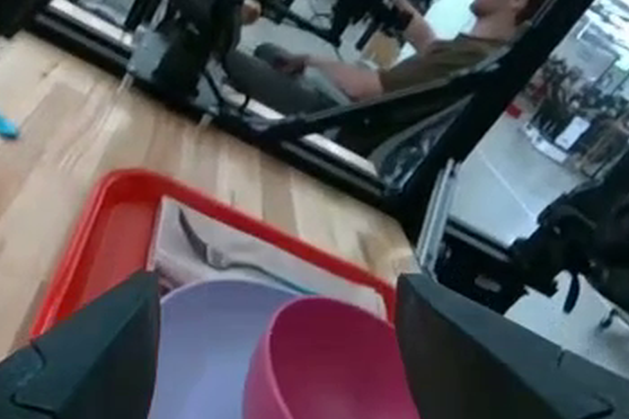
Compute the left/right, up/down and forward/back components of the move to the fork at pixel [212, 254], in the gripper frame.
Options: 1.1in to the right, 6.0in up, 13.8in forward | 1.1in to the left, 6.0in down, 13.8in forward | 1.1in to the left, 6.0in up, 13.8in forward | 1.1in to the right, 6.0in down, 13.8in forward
1.1in to the left, 6.0in down, 13.8in forward
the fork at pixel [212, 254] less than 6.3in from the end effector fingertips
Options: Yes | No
No
